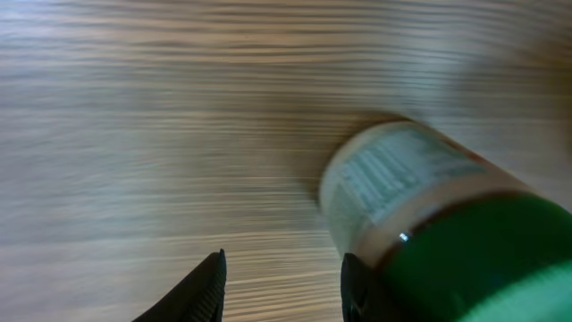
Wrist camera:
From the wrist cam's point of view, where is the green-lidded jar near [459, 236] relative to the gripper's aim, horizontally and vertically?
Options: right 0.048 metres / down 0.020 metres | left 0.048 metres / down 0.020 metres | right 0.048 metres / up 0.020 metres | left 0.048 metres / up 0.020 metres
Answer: right 0.048 metres / up 0.020 metres
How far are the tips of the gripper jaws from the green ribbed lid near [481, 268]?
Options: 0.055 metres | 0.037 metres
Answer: 0.055 metres
